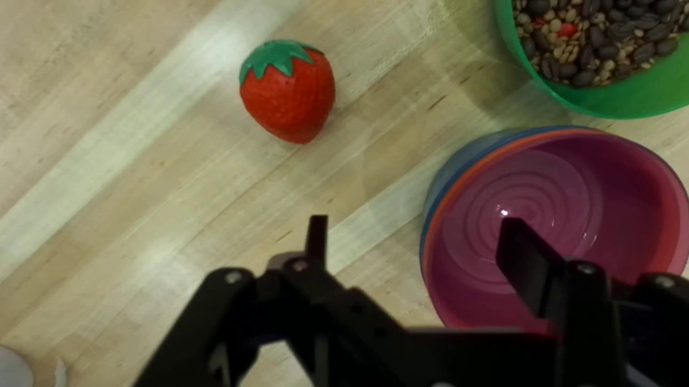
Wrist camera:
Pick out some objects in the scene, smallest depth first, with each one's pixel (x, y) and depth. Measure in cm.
- red plastic strawberry: [287, 87], 17.1 cm
- green bowl: [663, 88], 18.4 cm
- coffee bean: [614, 15], 18.7 cm
- coffee bean: [649, 20], 18.8 cm
- coffee bean: [619, 31], 18.9 cm
- coffee bean: [661, 31], 19.0 cm
- coffee bean: [596, 37], 19.1 cm
- coffee bean: [665, 48], 19.2 cm
- coffee bean: [541, 42], 19.2 cm
- coffee bean: [606, 52], 19.3 cm
- coffee bean: [586, 55], 19.3 cm
- coffee bean: [642, 54], 19.4 cm
- coffee bean: [528, 45], 19.4 cm
- coffee bean: [568, 70], 19.5 cm
- coffee bean: [584, 78], 19.5 cm

